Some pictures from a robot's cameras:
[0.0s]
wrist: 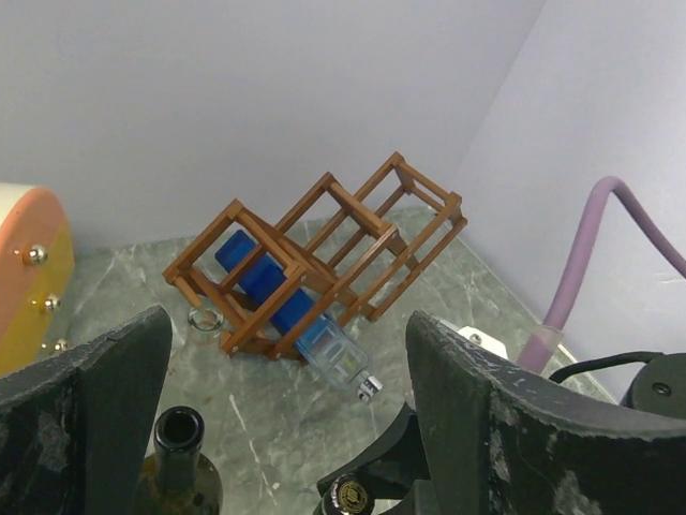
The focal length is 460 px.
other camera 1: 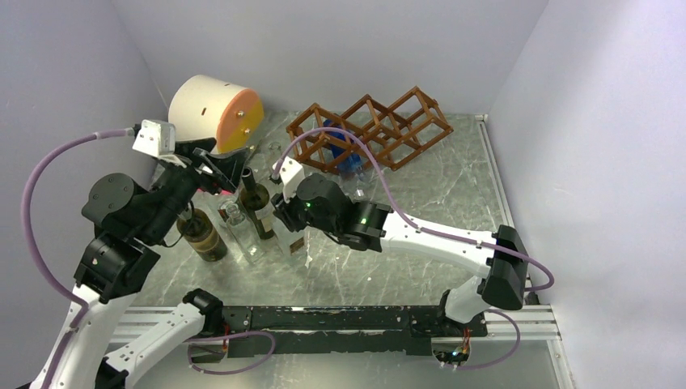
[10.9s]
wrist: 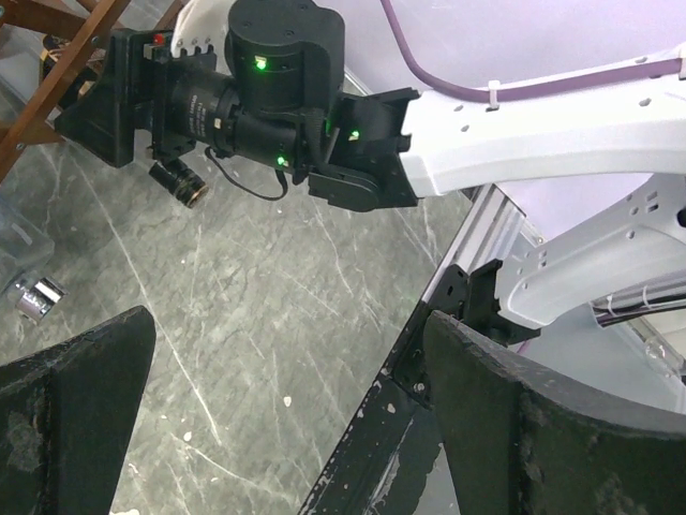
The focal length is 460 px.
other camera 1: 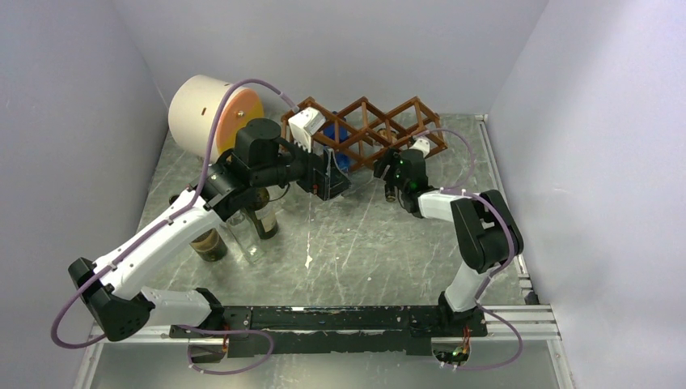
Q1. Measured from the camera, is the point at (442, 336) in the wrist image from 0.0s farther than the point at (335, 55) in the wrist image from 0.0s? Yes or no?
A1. no

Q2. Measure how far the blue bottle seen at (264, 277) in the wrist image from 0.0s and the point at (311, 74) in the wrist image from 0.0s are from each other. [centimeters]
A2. Close to 32.4 cm.

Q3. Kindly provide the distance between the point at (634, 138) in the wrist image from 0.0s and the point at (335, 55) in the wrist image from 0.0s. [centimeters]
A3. Just about 49.3 cm.

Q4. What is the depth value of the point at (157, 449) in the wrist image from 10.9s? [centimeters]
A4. Roughly 40.3 cm from the viewpoint.

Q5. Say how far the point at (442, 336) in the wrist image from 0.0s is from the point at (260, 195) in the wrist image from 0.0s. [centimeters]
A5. Around 75.1 cm, point to point.

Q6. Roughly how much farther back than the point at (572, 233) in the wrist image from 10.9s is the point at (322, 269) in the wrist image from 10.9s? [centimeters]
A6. That's about 14.1 cm.

